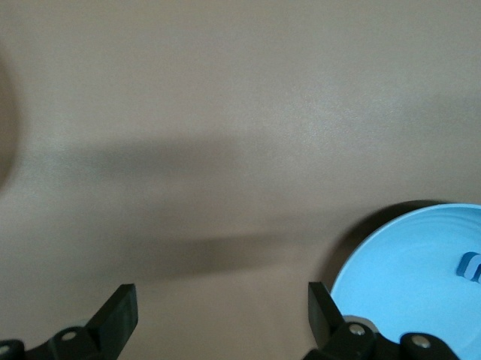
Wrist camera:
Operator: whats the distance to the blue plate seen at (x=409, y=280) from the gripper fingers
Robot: 182 millimeters
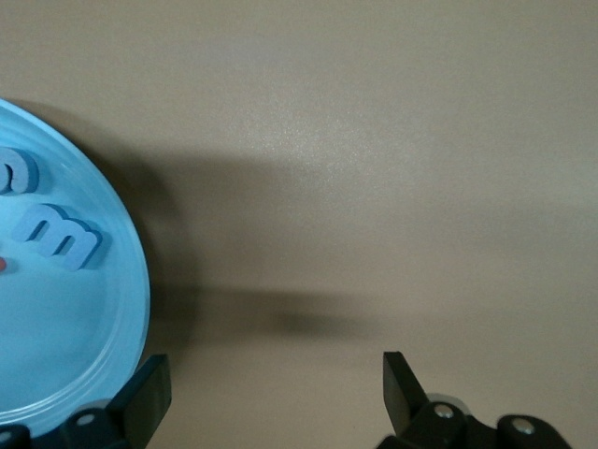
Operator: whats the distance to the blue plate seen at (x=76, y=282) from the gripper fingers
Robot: 118 millimeters
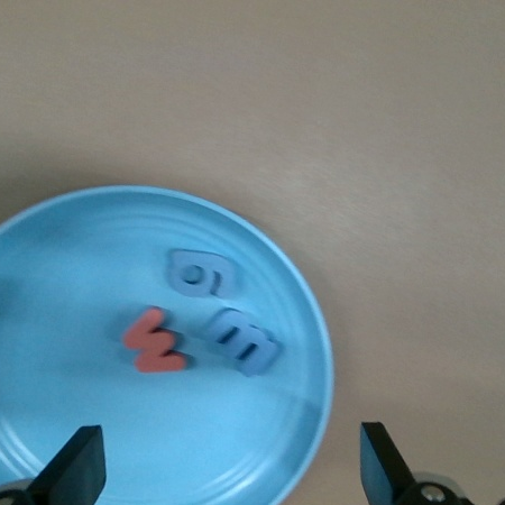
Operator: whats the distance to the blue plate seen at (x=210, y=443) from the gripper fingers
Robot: 89 millimeters
